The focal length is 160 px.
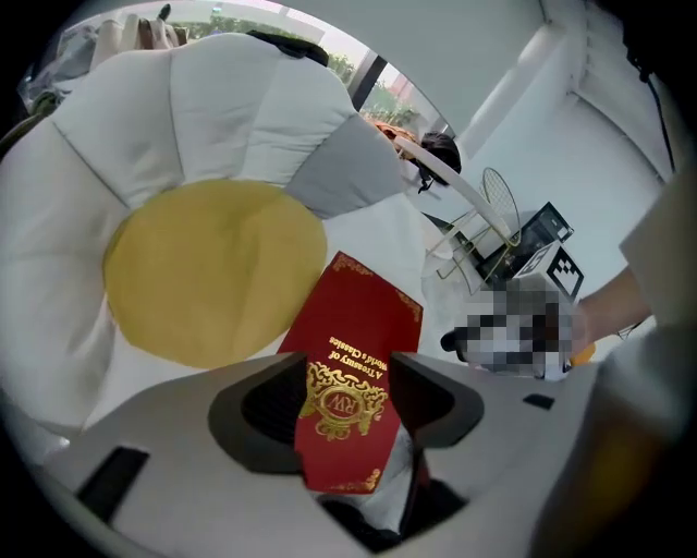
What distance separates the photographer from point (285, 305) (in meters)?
0.218

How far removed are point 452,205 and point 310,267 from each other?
5.809 ft

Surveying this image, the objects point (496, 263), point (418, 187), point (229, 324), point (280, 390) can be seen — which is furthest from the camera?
point (496, 263)

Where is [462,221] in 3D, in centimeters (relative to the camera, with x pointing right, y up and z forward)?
(35.9, 17.3, 44.3)

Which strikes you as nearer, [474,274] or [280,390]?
[280,390]

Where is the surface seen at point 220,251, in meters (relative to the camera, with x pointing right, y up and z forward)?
(-0.190, 0.037, 0.206)

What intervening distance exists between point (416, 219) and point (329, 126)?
325 millimetres

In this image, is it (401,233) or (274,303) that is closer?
(274,303)

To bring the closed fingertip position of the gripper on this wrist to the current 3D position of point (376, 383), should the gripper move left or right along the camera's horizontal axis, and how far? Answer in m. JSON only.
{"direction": "right", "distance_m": 0.022}

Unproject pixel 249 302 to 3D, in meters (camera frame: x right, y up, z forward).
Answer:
(-0.130, -0.034, 0.195)

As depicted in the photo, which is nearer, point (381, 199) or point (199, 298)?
point (199, 298)

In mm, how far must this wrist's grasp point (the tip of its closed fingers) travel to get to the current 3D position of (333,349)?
59

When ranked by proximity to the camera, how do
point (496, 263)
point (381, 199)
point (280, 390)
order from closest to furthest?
point (280, 390) < point (381, 199) < point (496, 263)

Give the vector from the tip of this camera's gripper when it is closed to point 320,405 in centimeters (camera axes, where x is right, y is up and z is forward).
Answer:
(-3.4, -7.0, 2.1)

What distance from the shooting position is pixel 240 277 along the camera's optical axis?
0.673 ft

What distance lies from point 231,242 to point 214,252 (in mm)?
33

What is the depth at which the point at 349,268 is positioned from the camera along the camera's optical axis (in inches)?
8.64

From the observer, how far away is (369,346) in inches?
7.00

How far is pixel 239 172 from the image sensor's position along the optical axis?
0.292 meters

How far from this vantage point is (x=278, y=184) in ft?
1.171

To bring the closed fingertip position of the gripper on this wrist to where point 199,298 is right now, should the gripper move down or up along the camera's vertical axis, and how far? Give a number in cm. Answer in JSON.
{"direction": "up", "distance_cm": 2.6}

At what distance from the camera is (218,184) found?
261mm

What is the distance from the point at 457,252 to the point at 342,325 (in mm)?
1644

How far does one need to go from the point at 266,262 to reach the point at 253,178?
24.3 cm

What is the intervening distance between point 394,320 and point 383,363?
59mm

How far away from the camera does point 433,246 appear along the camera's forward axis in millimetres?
569

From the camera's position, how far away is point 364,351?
0.563 feet
